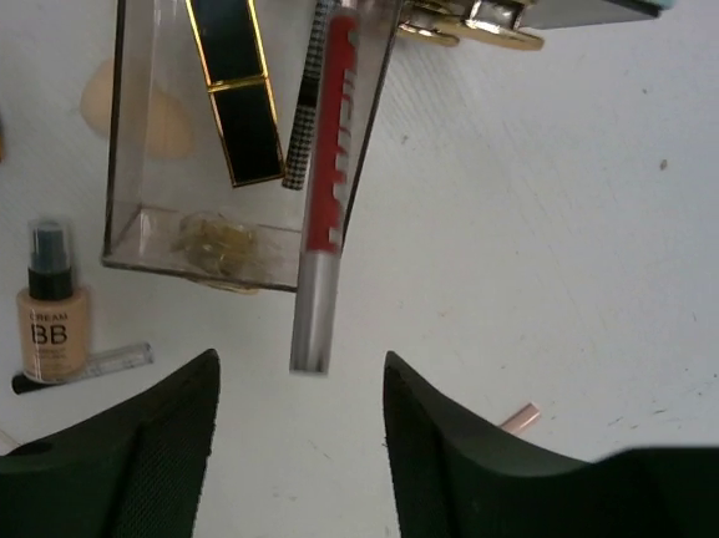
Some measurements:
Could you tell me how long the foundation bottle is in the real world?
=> It's about 3.9 inches long.
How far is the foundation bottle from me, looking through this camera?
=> It's about 10.8 inches away.
